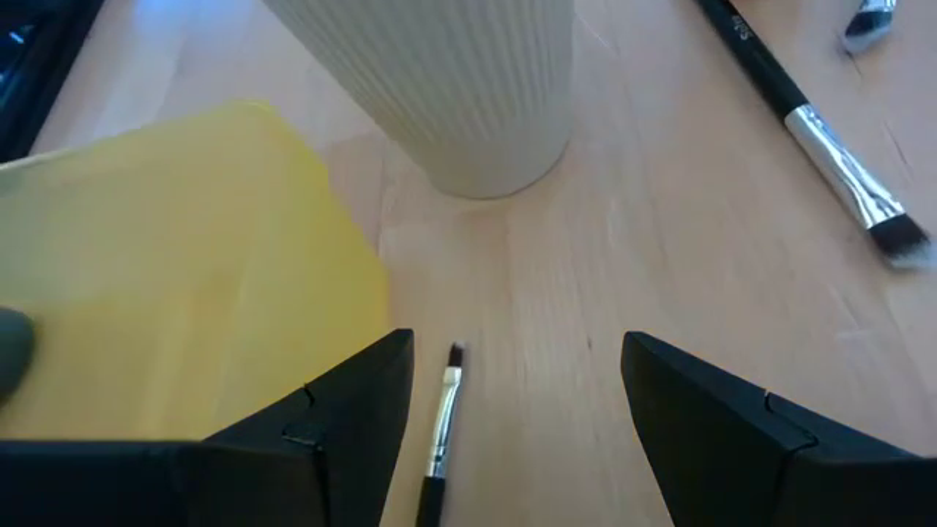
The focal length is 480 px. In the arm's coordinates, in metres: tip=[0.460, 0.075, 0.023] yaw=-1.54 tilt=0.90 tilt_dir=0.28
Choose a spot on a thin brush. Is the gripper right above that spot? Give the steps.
Thin brush: pixel (444, 417)
Where the gripper would land: (539, 382)
Error right in the picture ≈ -0.028 m
Error up in the picture ≈ -0.008 m
Picture right, in the arm's axes = (cos(yaw), sin(yaw)) = (cos(-1.54), sin(-1.54)) = (0.031, -1.000)
Picture up, in the arm's axes = (-sin(yaw), cos(yaw)) = (1.000, 0.031)
Move = error right × picture right + error up × picture up = -0.028 × (0.031, -1.000) + (-0.008) × (1.000, 0.031) = (-0.009, 0.028) m
New position = tip + move = (0.460, 0.075) + (-0.009, 0.028) = (0.451, 0.103) m
Distance to move = √((-0.009)² + 0.028²) = 0.029 m
Lined up (within 0.02 m)? 0.029 ≥ 0.02, so no
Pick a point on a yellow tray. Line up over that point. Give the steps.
Yellow tray: pixel (174, 278)
Where the gripper would land: (539, 382)
Error right in the picture ≈ -0.142 m
Error up in the picture ≈ 0.051 m
Picture right, in the arm's axes = (cos(yaw), sin(yaw)) = (cos(-1.54), sin(-1.54)) = (0.031, -1.000)
Picture up, in the arm's axes = (-sin(yaw), cos(yaw)) = (1.000, 0.031)
Move = error right × picture right + error up × picture up = -0.142 × (0.031, -1.000) + 0.051 × (1.000, 0.031) = (0.047, 0.144) m
New position = tip + move = (0.460, 0.075) + (0.047, 0.144) = (0.507, 0.219) m
Distance to move = √(0.047² + 0.144²) = 0.151 m
Lined up before moving (within 0.02 m)? 0.151 ≥ 0.02, so no
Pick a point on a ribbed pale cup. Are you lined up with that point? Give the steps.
Ribbed pale cup: pixel (438, 88)
Where the gripper would land: (539, 382)
Error right in the picture ≈ -0.008 m
Error up in the picture ≈ 0.054 m
Picture right, in the arm's axes = (cos(yaw), sin(yaw)) = (cos(-1.54), sin(-1.54)) = (0.031, -1.000)
Picture up, in the arm's axes = (-sin(yaw), cos(yaw)) = (1.000, 0.031)
Move = error right × picture right + error up × picture up = -0.008 × (0.031, -1.000) + 0.054 × (1.000, 0.031) = (0.054, 0.010) m
New position = tip + move = (0.460, 0.075) + (0.054, 0.010) = (0.514, 0.085) m
Distance to move = √(0.054² + 0.010²) = 0.055 m
Lined up (within 0.02 m)? 0.055 ≥ 0.02, so no
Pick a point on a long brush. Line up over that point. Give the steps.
Long brush: pixel (820, 132)
Where the gripper would land: (539, 382)
Error right in the picture ≈ 0.086 m
Error up in the picture ≈ 0.060 m
Picture right, in the arm's axes = (cos(yaw), sin(yaw)) = (cos(-1.54), sin(-1.54)) = (0.031, -1.000)
Picture up, in the arm's axes = (-sin(yaw), cos(yaw)) = (1.000, 0.031)
Move = error right × picture right + error up × picture up = 0.086 × (0.031, -1.000) + 0.060 × (1.000, 0.031) = (0.063, -0.084) m
New position = tip + move = (0.460, 0.075) + (0.063, -0.084) = (0.523, -0.009) m
Distance to move = √(0.063² + (-0.084)²) = 0.105 m
Lined up before moving (within 0.02 m)? 0.105 ≥ 0.02, so no
